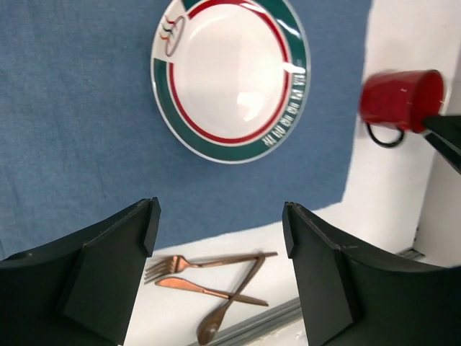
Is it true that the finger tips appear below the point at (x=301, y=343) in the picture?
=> no
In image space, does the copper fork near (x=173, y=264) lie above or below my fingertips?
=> below
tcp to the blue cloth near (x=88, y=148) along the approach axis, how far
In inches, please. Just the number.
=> 4.4
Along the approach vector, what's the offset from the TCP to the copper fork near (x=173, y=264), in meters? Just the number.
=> 0.061
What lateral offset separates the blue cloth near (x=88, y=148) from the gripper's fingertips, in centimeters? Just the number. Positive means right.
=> -13.4
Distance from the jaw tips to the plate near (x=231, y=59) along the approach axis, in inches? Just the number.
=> 8.7
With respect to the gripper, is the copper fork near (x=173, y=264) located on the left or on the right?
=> left
